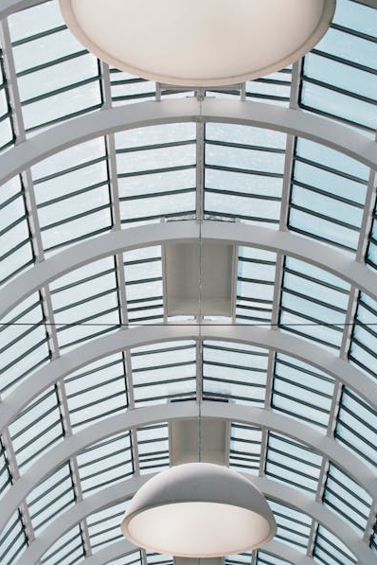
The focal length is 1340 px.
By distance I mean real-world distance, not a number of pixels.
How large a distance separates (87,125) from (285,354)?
45.1ft

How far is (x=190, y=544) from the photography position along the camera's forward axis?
99.7ft

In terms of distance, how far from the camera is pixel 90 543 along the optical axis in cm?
6223

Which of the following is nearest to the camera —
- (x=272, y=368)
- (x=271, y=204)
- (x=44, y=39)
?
(x=44, y=39)

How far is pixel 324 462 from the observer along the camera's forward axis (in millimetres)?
54361

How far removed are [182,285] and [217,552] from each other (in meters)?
15.7

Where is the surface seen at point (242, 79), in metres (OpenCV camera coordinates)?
(0.75, -2.82, 18.62)

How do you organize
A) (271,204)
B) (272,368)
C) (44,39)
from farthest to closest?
(272,368), (271,204), (44,39)

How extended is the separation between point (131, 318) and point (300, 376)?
7.03 m

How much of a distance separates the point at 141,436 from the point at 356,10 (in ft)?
88.2

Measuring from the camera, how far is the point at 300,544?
62.8 metres

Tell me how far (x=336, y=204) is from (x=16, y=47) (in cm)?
1146

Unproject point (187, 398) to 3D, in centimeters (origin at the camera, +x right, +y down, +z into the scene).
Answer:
(-6, 467, 5371)

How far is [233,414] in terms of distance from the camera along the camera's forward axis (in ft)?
168

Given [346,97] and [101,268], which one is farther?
[101,268]

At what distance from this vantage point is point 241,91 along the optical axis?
36732 millimetres

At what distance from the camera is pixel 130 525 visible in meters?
29.1

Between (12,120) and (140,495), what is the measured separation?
11991 mm

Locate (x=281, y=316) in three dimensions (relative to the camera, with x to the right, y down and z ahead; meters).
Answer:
(3.30, 1.21, 47.44)

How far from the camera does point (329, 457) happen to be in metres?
48.2

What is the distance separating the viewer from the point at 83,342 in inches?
1863

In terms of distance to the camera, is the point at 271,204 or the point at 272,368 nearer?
the point at 271,204

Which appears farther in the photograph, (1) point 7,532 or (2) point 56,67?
(1) point 7,532
